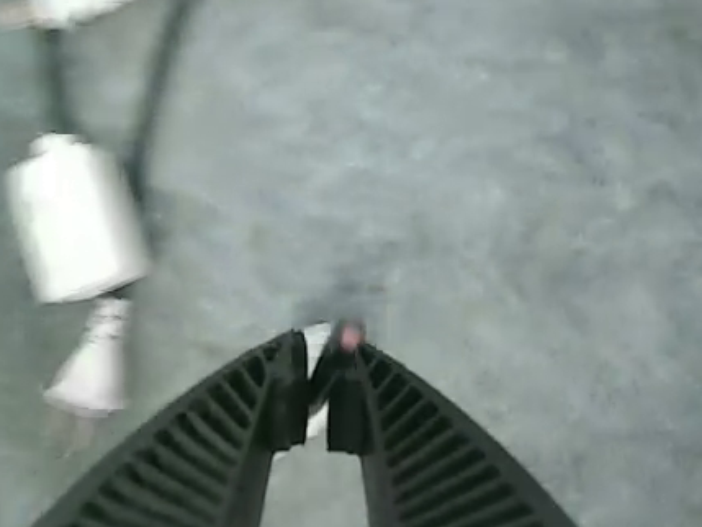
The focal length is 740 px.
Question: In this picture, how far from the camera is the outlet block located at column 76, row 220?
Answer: Approx. 251 millimetres

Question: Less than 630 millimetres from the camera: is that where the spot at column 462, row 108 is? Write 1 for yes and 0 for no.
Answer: 1

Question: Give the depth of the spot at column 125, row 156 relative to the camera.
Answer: Approx. 270 millimetres

